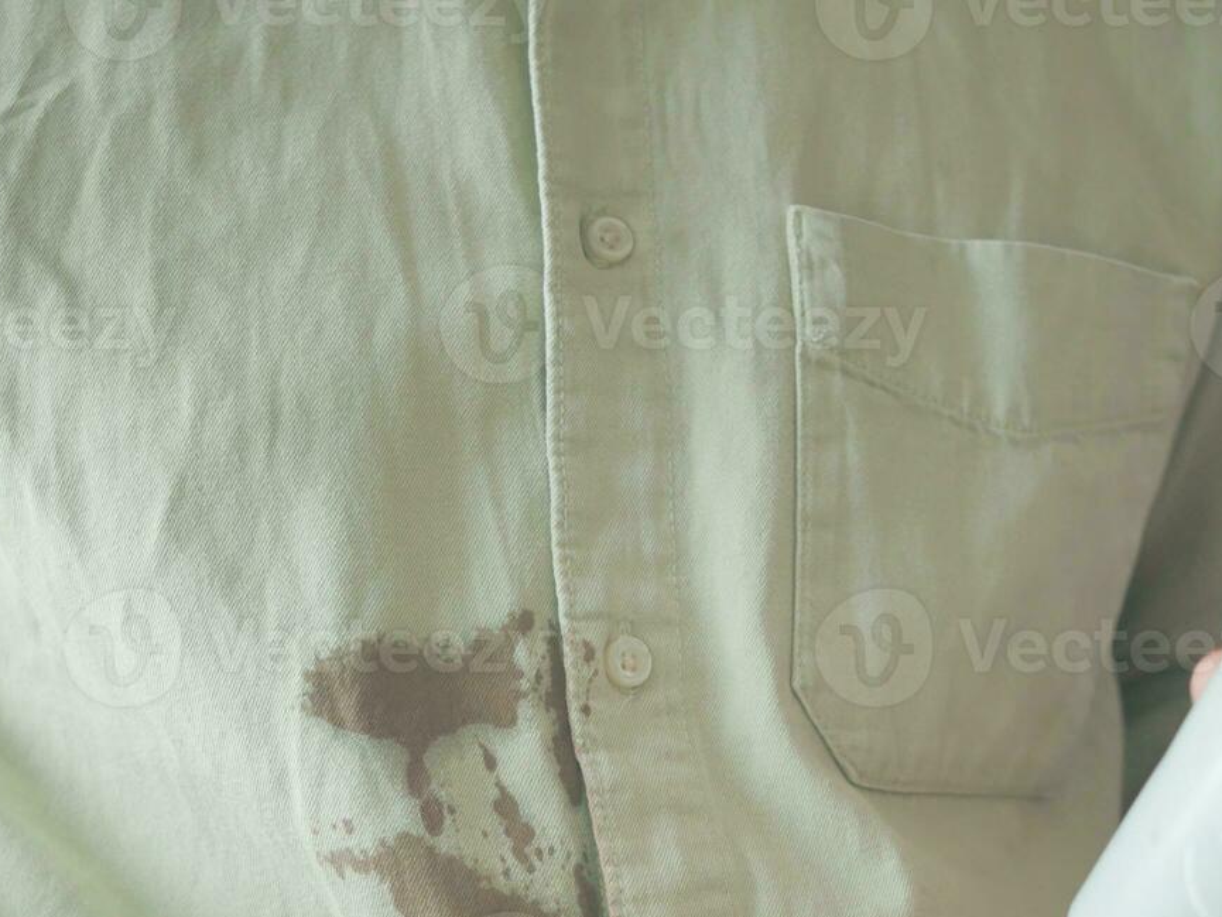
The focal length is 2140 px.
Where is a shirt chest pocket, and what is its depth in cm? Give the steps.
Location: (968, 490)
Edge pixels: (940, 790), (993, 242)
Size in pixels = √((993 - 940)² + (790 - 242)²) = 551 px
Real size ≈ 13.9 cm
Depth = focal length × real size / size in pixels = 2140 × 13.9 / 551 = 54.0 cm
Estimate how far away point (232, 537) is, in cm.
48.8
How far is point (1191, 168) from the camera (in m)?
0.587
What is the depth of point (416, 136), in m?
0.504
